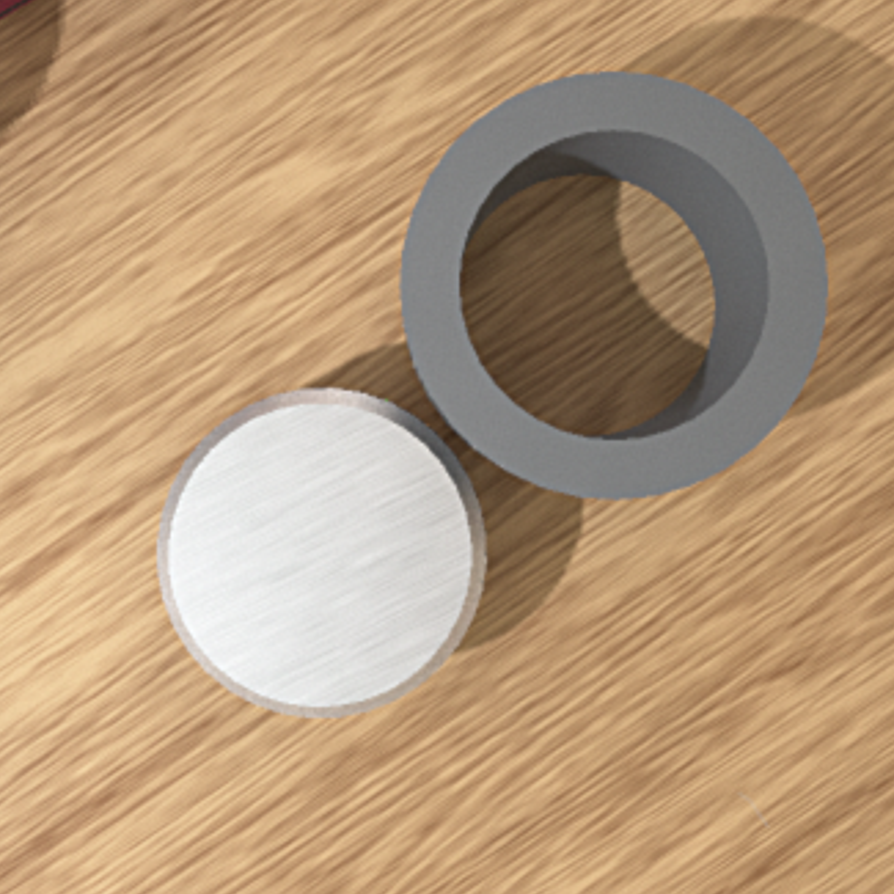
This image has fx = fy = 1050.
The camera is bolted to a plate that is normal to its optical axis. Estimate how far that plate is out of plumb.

88 degrees

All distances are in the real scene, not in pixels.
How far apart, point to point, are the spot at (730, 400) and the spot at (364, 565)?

10.0 cm

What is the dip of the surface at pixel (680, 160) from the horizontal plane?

89 degrees

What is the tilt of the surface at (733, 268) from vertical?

0 degrees

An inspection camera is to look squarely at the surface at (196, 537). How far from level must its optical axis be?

90 degrees

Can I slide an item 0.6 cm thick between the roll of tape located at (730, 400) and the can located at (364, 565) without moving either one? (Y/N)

N

